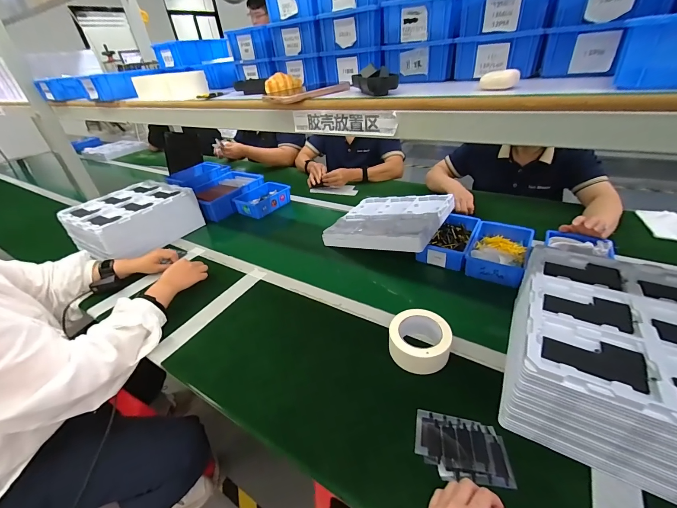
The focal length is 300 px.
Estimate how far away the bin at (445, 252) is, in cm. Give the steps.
Opposite edges: (458, 214), (437, 266)
Physical size ~ 15.8 cm
Size in the image = sqrt((458 - 437)**2 + (266 - 214)**2) = 56 px
Distance = focal length * physical size / size in the image = 300 * 15.8 / 56 = 84.6 cm
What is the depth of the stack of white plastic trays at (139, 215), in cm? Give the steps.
Opposite edges: (74, 243), (197, 198)
Physical size ~ 43.8 cm
Size in the image = sqrt((197 - 74)**2 + (243 - 198)**2) = 131 px
Distance = focal length * physical size / size in the image = 300 * 43.8 / 131 = 100.3 cm
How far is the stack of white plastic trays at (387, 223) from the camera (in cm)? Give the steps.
Opposite edges: (327, 227), (440, 226)
Physical size ~ 34.0 cm
Size in the image = sqrt((440 - 327)**2 + (227 - 226)**2) = 113 px
Distance = focal length * physical size / size in the image = 300 * 34.0 / 113 = 90.3 cm
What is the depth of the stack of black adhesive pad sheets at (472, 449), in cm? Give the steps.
Opposite edges: (414, 448), (509, 460)
Physical size ~ 14.0 cm
Size in the image = sqrt((509 - 414)**2 + (460 - 448)**2) = 96 px
Distance = focal length * physical size / size in the image = 300 * 14.0 / 96 = 43.8 cm
